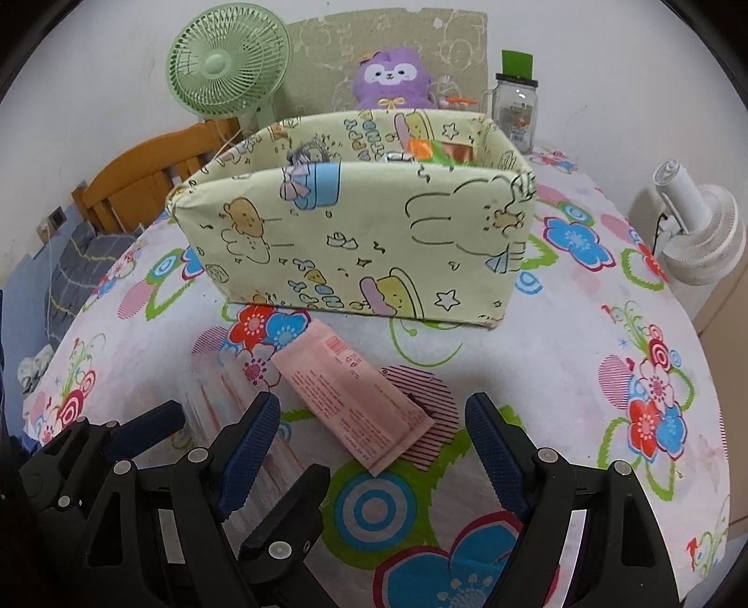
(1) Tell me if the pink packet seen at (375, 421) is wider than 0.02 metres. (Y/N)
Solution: Y
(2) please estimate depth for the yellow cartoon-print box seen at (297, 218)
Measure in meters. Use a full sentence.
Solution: Seen from the camera, the yellow cartoon-print box seen at (297, 218) lies at a depth of 0.124 metres.
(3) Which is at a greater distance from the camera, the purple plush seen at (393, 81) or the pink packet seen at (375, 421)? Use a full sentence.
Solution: Of the purple plush seen at (393, 81) and the pink packet seen at (375, 421), the more remote from the camera is the purple plush.
